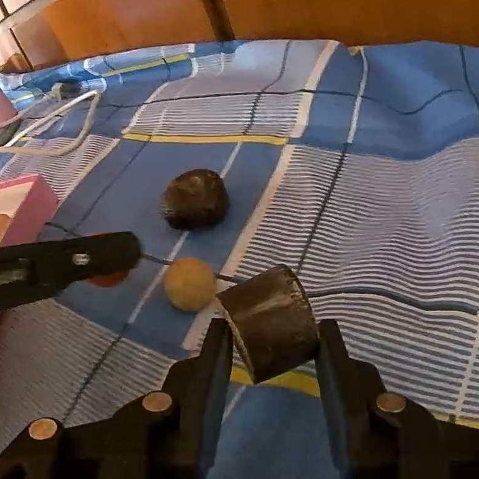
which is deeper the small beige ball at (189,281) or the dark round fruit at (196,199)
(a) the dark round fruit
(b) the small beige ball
a
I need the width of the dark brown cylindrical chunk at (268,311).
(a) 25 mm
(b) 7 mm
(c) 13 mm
a
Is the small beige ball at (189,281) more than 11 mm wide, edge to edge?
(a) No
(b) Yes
b
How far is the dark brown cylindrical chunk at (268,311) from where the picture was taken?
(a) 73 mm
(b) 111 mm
b
